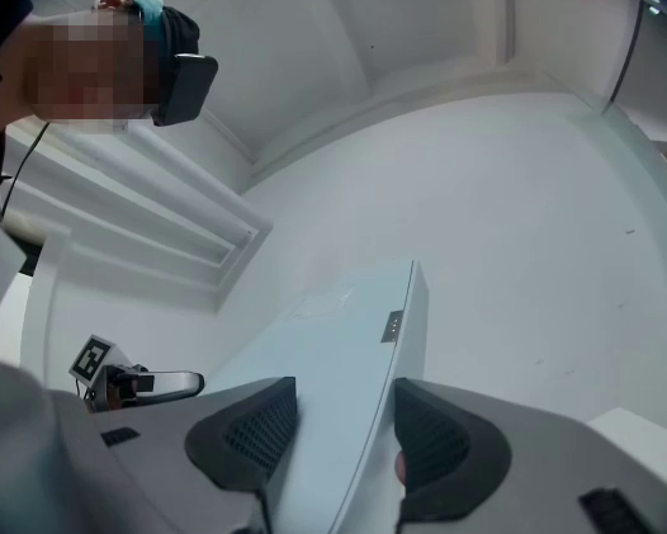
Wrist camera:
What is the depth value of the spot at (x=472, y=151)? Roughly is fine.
0.64 meters.
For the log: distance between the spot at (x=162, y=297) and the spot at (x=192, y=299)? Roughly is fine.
0.17 meters.
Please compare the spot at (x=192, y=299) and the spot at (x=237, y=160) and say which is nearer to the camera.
The spot at (x=192, y=299).
